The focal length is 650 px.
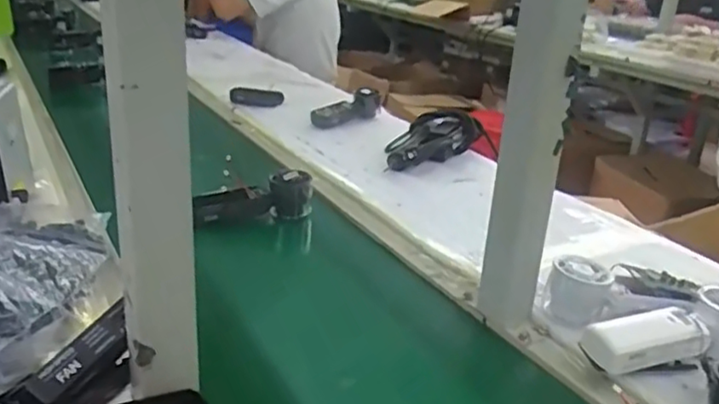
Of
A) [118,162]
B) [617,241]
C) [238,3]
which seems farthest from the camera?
[238,3]

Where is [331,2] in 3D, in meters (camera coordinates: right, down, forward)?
(-0.087, -0.625, 2.033)

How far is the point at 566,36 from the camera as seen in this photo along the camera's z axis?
54.2 centimetres

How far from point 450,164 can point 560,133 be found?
45.5 centimetres

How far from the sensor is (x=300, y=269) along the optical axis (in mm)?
851

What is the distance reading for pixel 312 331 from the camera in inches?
32.82

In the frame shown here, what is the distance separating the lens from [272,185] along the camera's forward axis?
0.86 metres

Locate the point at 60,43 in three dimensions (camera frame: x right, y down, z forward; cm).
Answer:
(-97.6, -51.8, 211.7)

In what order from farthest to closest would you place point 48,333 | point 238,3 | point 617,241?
point 238,3 → point 617,241 → point 48,333

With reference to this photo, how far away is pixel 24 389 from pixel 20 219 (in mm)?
307

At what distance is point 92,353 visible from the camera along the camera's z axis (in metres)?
0.46

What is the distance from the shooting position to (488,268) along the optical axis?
0.64 metres

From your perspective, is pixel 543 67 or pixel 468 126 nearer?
pixel 543 67

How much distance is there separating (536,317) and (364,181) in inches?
15.15

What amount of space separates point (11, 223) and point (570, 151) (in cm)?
229.4

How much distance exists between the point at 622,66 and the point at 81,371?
213.0 cm

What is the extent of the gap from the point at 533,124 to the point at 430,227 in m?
0.28

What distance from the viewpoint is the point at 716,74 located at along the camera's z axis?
6.541ft

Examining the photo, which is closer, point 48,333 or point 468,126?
point 48,333

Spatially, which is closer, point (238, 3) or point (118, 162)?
point (118, 162)

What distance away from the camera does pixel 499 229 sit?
2.026 ft

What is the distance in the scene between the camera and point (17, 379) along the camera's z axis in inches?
17.28

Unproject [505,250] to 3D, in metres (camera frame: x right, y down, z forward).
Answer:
(0.140, 0.046, 0.624)
